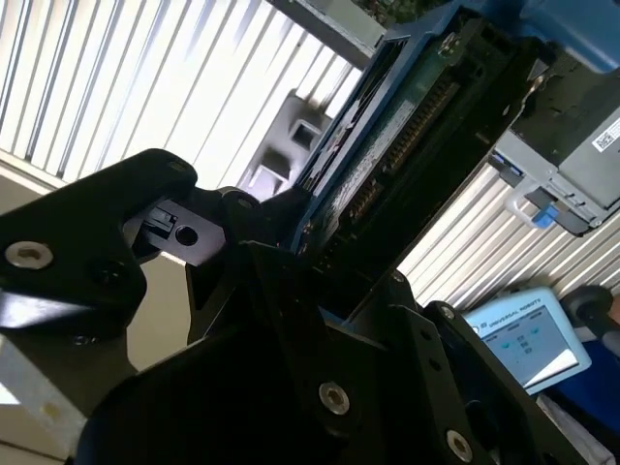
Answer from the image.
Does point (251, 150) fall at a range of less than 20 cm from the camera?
no
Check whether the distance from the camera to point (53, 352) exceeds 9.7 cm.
no
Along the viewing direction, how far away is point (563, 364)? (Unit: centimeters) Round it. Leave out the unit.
62
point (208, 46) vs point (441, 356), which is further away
point (208, 46)
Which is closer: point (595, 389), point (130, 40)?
point (130, 40)
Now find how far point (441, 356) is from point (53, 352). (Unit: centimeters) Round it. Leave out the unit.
8
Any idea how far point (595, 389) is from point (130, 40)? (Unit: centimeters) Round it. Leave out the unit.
118
